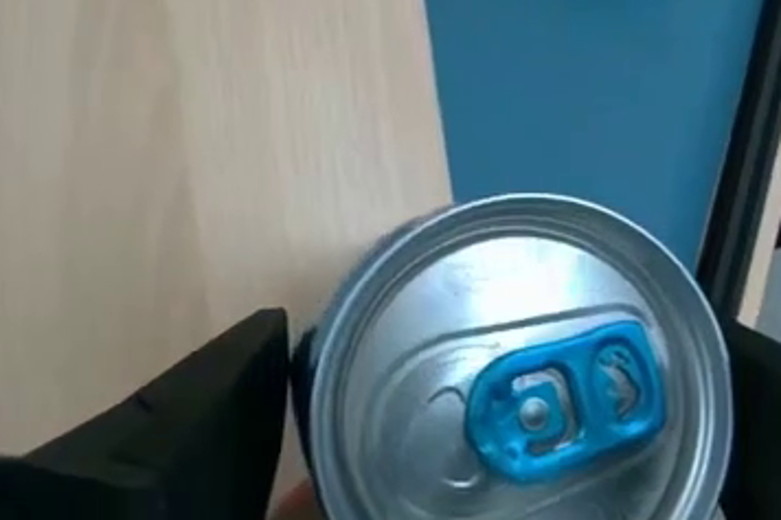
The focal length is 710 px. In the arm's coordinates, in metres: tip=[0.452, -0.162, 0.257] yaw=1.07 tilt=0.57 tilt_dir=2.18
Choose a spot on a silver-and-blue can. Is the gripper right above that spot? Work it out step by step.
Silver-and-blue can: pixel (518, 407)
Going straight down, the gripper lands at: (493, 344)
Offset right in the picture ≈ -0.005 m (measured in the arm's xy plane; from this camera angle, the point appears right of the landing spot)
Offset up in the picture ≈ -0.007 m
Picture right, in the arm's axes = (cos(yaw), sin(yaw)) = (cos(1.07), sin(1.07)) = (0.480, 0.877)
Picture up, in the arm's axes = (-sin(yaw), cos(yaw)) = (-0.877, 0.480)
Move = offset right × picture right + offset up × picture up = -0.005 × (0.480, 0.877) + (-0.007) × (-0.877, 0.480) = (0.004, -0.008) m
New position = tip + move = (0.452, -0.162) + (0.004, -0.008) = (0.456, -0.170) m
Distance to move = √(0.004² + (-0.008)²) = 0.009 m
Lined up (within 0.02 m)? 0.009 < 0.02, so yes
